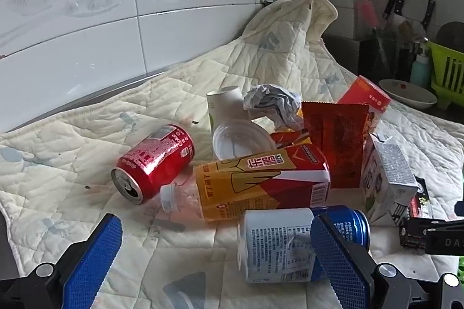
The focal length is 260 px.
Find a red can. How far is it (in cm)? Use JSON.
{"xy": [154, 161], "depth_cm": 30.1}
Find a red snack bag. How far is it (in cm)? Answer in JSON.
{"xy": [335, 136], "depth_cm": 29.1}
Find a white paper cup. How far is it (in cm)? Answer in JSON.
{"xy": [225, 101], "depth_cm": 37.3}
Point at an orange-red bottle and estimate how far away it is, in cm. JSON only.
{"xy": [256, 184], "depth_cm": 24.9}
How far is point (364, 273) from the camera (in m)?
0.07
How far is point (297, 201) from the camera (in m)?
0.26
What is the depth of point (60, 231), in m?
0.27
